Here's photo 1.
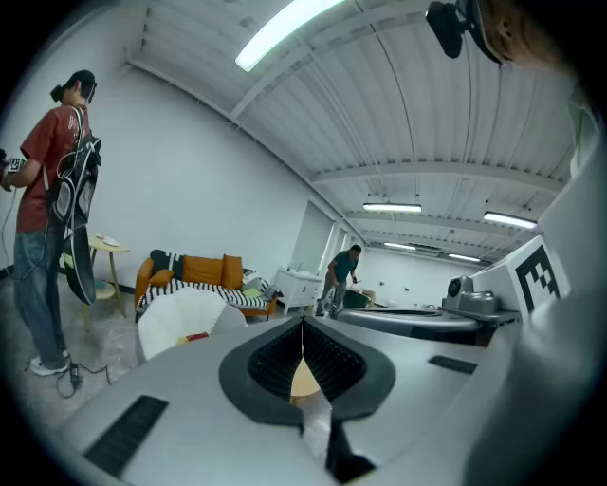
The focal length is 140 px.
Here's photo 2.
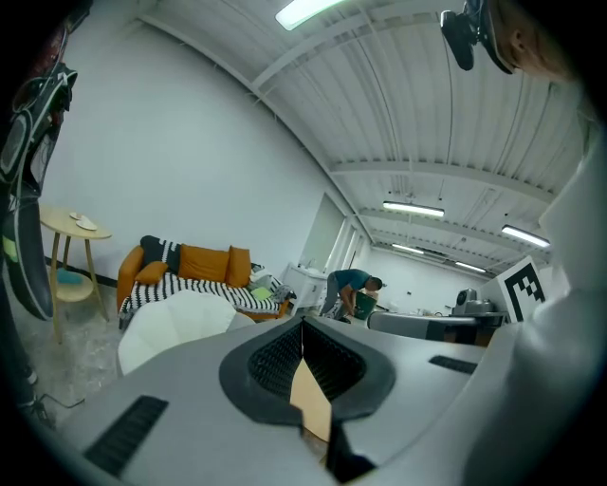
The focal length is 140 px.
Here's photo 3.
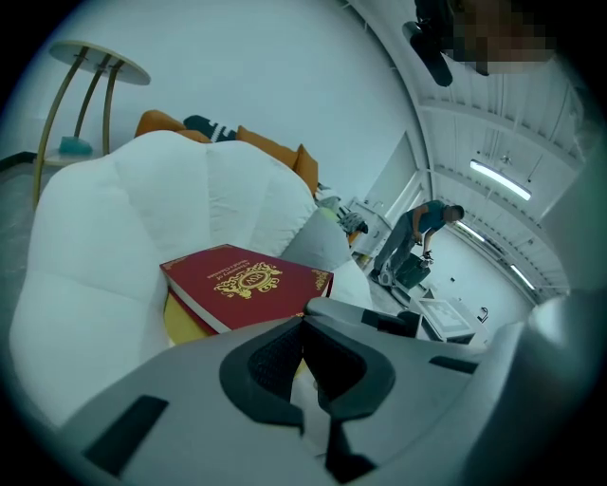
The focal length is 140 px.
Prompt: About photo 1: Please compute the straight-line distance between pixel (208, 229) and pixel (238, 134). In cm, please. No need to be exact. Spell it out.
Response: one hundred fifty-nine centimetres

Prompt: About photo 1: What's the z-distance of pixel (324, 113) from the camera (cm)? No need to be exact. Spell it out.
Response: one hundred forty-six centimetres

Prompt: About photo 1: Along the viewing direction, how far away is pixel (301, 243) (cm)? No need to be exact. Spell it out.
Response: three hundred thirty-six centimetres

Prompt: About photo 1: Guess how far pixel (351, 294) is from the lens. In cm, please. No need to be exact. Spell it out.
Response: three hundred forty-four centimetres

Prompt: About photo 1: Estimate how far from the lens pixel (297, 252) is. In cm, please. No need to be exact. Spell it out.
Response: three hundred thirty centimetres

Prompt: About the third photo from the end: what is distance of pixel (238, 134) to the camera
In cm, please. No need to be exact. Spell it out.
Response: one hundred eighty-four centimetres

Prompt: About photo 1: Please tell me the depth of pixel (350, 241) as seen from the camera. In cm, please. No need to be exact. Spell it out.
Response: five hundred thirty-five centimetres

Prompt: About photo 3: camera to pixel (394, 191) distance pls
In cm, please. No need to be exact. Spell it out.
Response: two hundred sixty-eight centimetres

